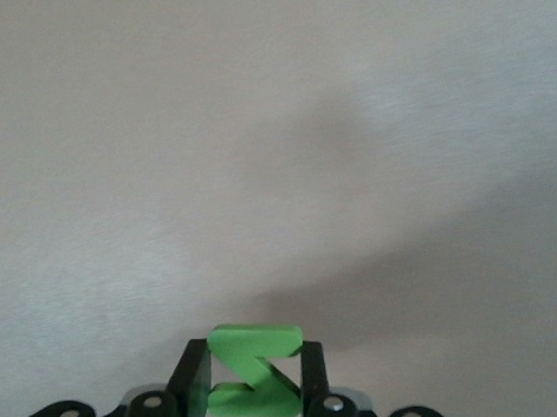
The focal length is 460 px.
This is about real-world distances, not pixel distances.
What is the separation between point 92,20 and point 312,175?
117 millimetres

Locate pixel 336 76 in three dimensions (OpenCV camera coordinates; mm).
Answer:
(25, -57, 195)

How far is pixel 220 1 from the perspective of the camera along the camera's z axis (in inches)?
7.73

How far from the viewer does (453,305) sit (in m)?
0.193

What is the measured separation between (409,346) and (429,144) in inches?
3.40

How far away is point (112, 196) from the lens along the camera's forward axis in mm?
198

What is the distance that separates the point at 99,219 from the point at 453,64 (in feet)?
0.545

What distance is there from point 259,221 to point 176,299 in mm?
49

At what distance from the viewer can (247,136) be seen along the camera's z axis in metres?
0.196

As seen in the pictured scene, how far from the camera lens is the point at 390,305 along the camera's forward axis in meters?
0.193

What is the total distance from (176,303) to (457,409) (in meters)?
0.127

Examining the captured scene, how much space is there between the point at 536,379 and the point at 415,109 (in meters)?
0.125

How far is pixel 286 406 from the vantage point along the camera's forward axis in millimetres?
151

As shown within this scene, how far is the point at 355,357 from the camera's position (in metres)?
0.193

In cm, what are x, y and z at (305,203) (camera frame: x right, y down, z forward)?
(1.1, -0.2, 19.5)

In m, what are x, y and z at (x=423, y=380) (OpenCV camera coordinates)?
(0.061, 0.073, 0.192)

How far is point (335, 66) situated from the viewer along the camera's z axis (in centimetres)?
19.5

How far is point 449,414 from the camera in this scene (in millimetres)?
192
